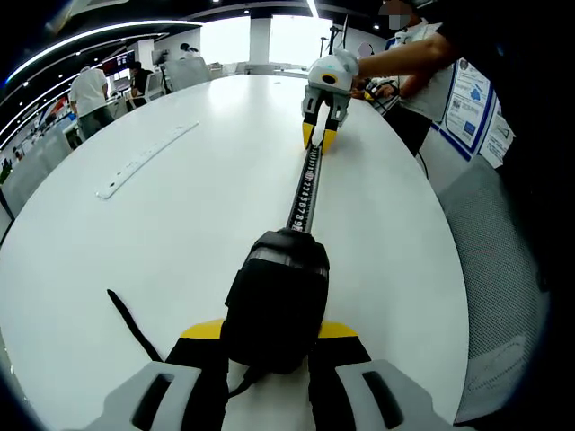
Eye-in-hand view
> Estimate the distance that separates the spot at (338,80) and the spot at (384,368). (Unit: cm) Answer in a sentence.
They're about 35.9 centimetres apart.
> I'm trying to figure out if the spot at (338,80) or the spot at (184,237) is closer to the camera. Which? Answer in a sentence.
That's the spot at (184,237).
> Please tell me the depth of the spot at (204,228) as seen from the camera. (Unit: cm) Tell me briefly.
Looks like 20.3 centimetres.
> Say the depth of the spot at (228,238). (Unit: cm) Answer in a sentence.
The camera is 19.6 centimetres from the spot at (228,238).
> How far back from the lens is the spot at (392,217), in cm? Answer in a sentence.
It's 23.3 centimetres away.
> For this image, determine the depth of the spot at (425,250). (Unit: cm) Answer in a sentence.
It's roughly 20.1 centimetres from the lens.
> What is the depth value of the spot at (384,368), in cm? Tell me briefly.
5.1 centimetres, roughly.
